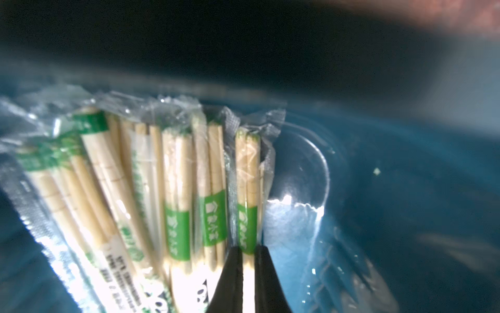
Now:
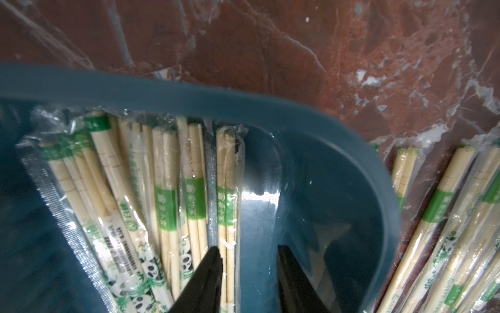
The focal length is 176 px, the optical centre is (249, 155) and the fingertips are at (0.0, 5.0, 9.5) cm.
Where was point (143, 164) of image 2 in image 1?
[150, 177]
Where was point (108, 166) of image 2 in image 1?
[106, 180]
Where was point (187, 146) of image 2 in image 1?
[205, 153]
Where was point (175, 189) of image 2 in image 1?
[189, 209]
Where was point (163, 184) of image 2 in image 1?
[174, 203]
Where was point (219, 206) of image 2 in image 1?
[241, 229]
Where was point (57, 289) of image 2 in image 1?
out of view
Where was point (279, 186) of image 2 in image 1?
[324, 202]
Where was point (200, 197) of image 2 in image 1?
[221, 215]
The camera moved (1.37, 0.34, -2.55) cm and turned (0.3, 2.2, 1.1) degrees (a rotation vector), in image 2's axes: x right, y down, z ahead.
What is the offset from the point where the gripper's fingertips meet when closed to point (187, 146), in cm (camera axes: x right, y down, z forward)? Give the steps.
In image 1: (205, 153)
Lens distortion: small
With the camera's turn undone = (205, 153) rotated by (-0.3, -2.2, -1.1) degrees = (198, 155)
Shift in x = 198 - 187 = 11 px
Pixels from centre = 198 - 249 = -51 px
Depth = (focal length * move right - pixels from centre * move ahead) / shift = (176 * 1.37 - (-51) * (-2.55)) / 11 = (241.12 - 130.05) / 11 = 111.07 / 11 = 10.1 cm
Right of the camera = (x - centre x) * depth / focal length = (187 - 249) * 10.1 / 176 = -3.6 cm
Down from the camera = (y - centre y) * depth / focal length = (146 - 155) * 10.1 / 176 = -0.5 cm
Offset = (right, down, depth) - fingertips = (-3.6, -0.5, 10.1) - (0.0, 5.0, 9.5) = (-3.6, -5.5, 0.6) cm
Would the fingertips close on that exact spot? no
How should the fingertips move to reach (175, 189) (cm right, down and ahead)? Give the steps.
In image 1: (189, 209)
Lens distortion: small
With the camera's turn undone = (189, 209) rotated by (-0.3, -2.2, -1.1) degrees = (182, 212)
Shift in y = 212 - 189 = 23 px
Pixels from centre = 212 - 155 = 57 px
Depth = (focal length * move down - pixels from centre * move ahead) / shift = (176 * 0.34 - 57 * (-2.55)) / 23 = (59.84 - (-145.35)) / 23 = 205.19 / 23 = 8.9 cm
Right of the camera = (x - centre x) * depth / focal length = (175 - 249) * 8.9 / 176 = -3.7 cm
Down from the camera = (y - centre y) * depth / focal length = (189 - 155) * 8.9 / 176 = 1.7 cm
Offset = (right, down, depth) - fingertips = (-3.7, 1.7, 8.9) - (0.0, 5.0, 9.5) = (-3.7, -3.3, -0.6) cm
Would the fingertips close on that exact spot? no
